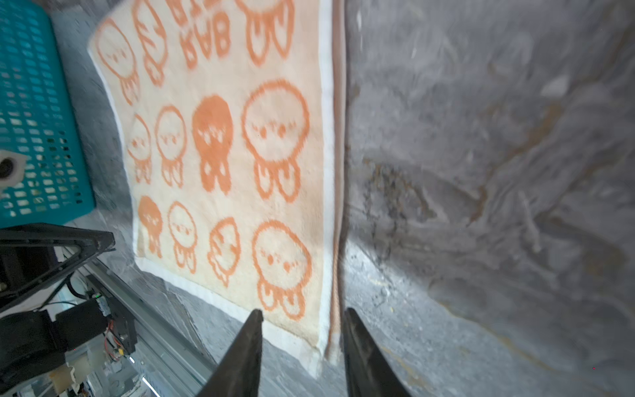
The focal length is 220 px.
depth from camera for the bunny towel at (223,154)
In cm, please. 16.3cm
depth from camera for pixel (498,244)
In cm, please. 8.9cm
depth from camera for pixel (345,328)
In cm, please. 8.5cm
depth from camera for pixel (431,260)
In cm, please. 10.4cm
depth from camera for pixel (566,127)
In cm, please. 7.4cm
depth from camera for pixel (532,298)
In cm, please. 8.7cm
